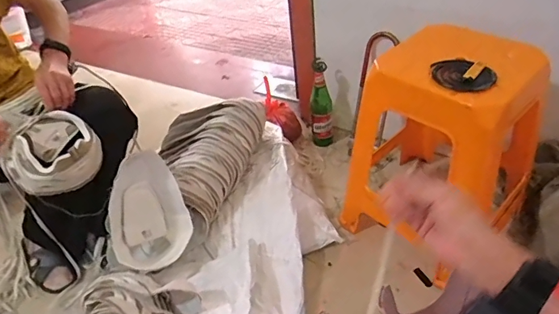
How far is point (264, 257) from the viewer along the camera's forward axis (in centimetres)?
103.9

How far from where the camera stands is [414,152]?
4.581ft

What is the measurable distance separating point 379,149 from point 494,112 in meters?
0.599

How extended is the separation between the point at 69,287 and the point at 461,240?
1.037 meters

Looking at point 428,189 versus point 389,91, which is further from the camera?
point 389,91

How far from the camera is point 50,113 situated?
916 millimetres

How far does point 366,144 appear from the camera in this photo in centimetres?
98.6

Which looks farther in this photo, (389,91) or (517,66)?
(517,66)

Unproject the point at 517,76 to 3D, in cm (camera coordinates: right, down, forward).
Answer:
(57.9, -19.5, 99.5)

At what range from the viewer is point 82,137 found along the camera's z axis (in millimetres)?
920

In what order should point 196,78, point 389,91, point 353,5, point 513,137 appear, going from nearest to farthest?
1. point 389,91
2. point 513,137
3. point 353,5
4. point 196,78

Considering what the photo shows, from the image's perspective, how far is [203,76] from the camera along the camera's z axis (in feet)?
6.883

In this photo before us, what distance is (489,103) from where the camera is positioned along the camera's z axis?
29.93 inches

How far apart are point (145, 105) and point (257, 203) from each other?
29.95 inches

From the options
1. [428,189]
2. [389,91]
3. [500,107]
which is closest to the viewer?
[428,189]

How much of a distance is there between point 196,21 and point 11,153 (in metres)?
1.915

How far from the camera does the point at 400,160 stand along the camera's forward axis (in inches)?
54.91

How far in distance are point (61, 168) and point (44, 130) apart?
116 mm

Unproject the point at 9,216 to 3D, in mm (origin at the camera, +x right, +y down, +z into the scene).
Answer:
(-655, 145, 1104)

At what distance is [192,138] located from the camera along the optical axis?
1.163m

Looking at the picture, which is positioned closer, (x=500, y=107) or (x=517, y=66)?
(x=500, y=107)

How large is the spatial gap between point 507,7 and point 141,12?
2180mm

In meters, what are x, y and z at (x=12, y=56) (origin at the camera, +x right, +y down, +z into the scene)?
(-0.649, -0.245, 1.108)
